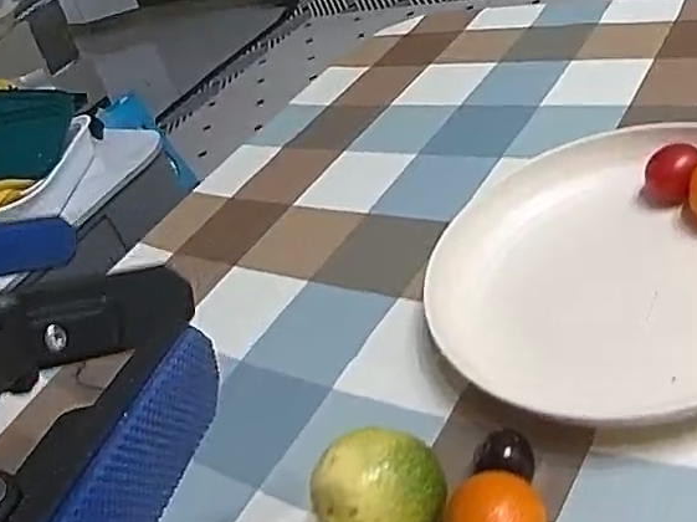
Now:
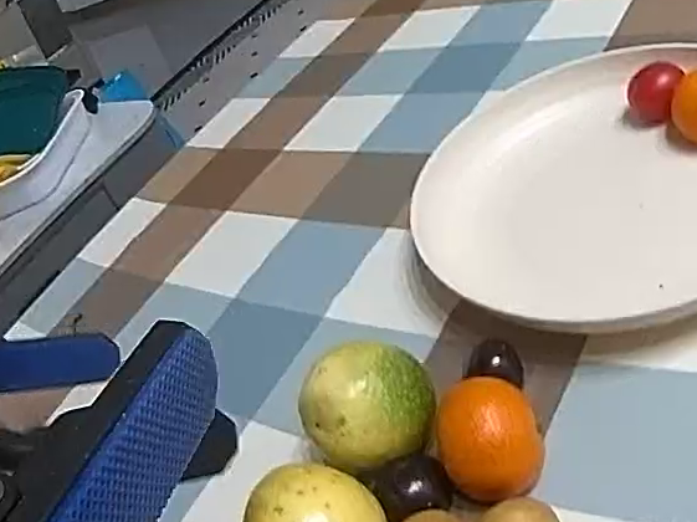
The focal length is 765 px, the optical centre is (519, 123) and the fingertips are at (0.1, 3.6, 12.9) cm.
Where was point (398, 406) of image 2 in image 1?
[411, 497]
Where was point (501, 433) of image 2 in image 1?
out of view
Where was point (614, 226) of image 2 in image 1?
[628, 314]
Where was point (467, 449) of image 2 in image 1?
out of view
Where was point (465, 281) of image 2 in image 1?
[477, 366]
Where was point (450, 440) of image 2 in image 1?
out of view
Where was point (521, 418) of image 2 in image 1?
[532, 515]
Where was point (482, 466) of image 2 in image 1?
out of view
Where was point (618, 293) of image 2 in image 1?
[629, 386]
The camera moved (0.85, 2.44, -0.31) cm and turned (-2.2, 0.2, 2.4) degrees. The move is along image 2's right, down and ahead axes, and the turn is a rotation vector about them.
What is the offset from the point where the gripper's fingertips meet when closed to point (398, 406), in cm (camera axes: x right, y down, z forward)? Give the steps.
Match in image 1: (411, 497)
Lens distortion: too large to triangulate
Depth ~ 24.9 cm
Right of the camera ~ -4.2 cm
Down from the camera ~ 9.8 cm
Offset = (right, down, depth) - fingertips = (-4.2, 9.8, 24.9) - (0.1, 3.6, 12.9) = (-4.3, 6.2, 12.0) cm
Is that point where the fingertips would close? no
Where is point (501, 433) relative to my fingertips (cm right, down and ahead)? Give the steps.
Match in image 1: out of view, so can't triangulate
Depth ~ 23.3 cm
Right of the camera ~ -0.6 cm
Down from the camera ~ 10.0 cm
Offset = (right, down, depth) - fingertips = (-0.6, 10.0, 23.3) - (0.1, 3.6, 12.9) = (-0.7, 6.4, 10.4) cm
Is that point where the fingertips would close? no
